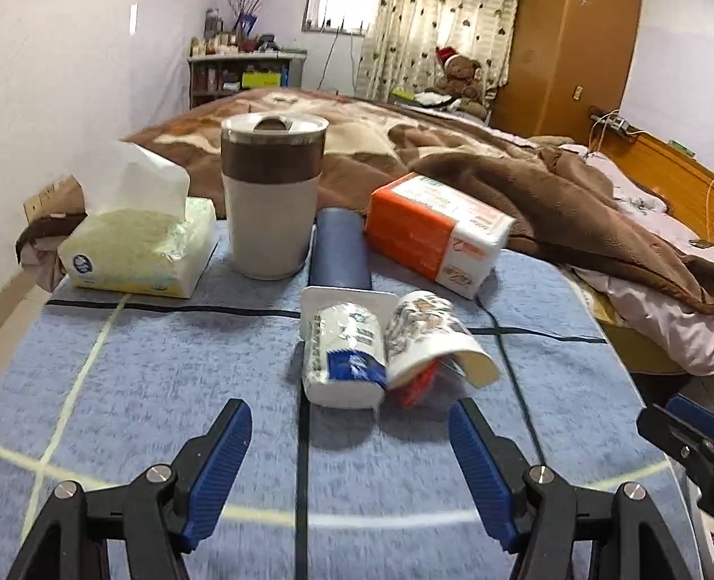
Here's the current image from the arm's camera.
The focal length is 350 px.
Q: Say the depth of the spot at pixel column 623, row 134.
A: 1321 mm.
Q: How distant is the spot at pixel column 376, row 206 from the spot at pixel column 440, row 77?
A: 2402 mm.
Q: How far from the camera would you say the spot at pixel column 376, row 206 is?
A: 332 mm.
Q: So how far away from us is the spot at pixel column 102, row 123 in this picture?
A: 1128 mm.
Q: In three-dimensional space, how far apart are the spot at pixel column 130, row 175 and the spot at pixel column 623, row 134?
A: 2081 mm.
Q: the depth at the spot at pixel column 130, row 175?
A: 232 mm.
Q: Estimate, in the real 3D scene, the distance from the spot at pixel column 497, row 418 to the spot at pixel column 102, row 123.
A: 1761 mm.
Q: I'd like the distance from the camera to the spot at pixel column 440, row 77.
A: 2144 mm.
